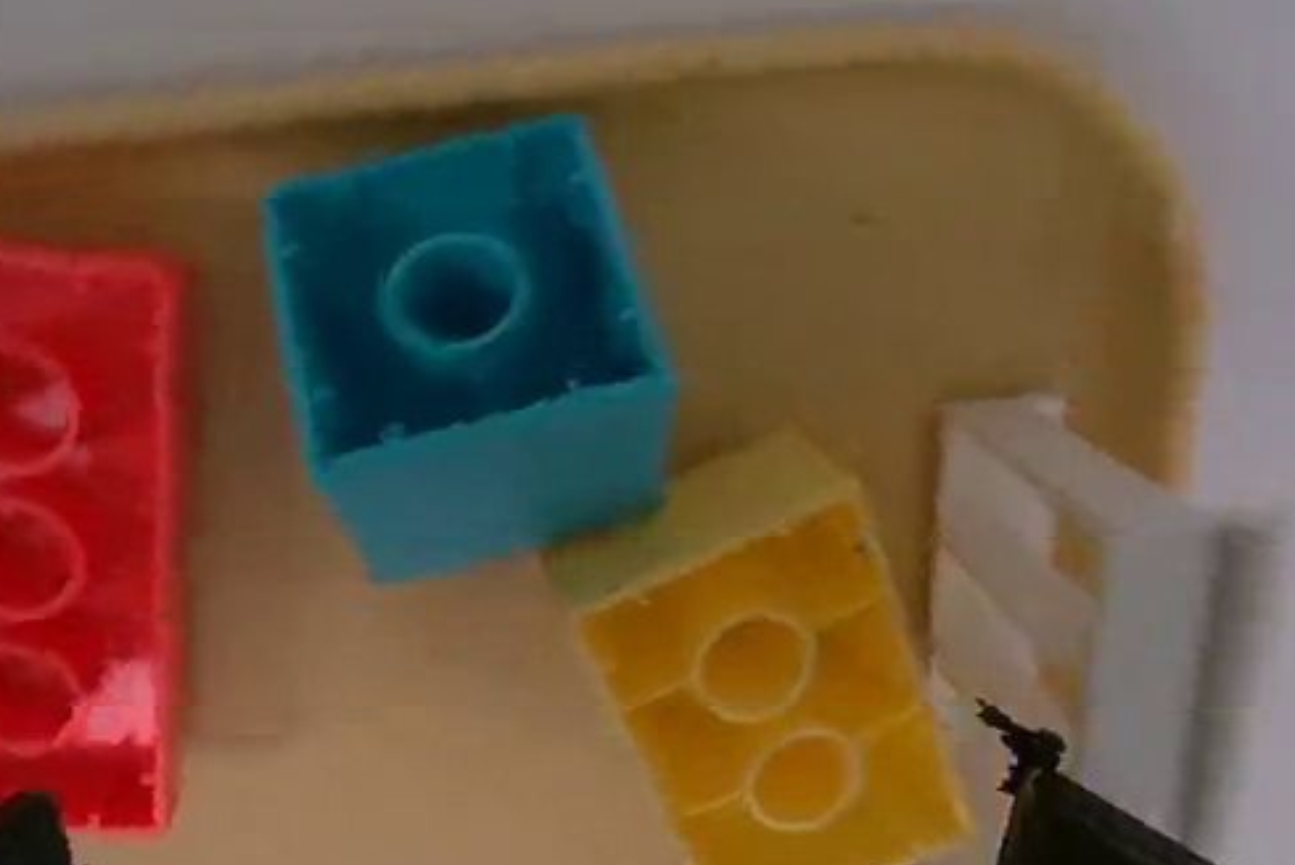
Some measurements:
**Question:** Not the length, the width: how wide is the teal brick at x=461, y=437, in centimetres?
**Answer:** About 3.4 centimetres

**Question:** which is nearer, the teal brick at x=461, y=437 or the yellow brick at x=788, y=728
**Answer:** The teal brick

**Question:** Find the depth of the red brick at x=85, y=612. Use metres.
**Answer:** About 0.114 metres

